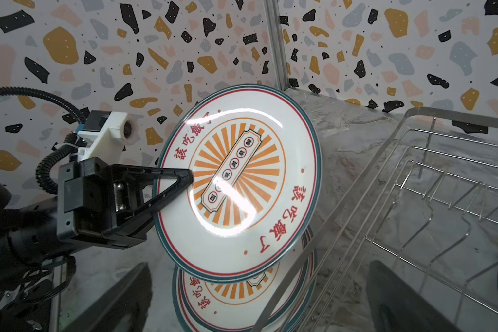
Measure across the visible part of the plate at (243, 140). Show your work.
True size ≈ 17.8 cm
Opposite edges: (233, 282), (244, 85)
Apparent size = √((244 − 233)² + (282 − 85)²) = 197 px
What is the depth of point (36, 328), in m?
0.313
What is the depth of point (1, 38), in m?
0.408
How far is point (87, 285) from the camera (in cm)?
36.2
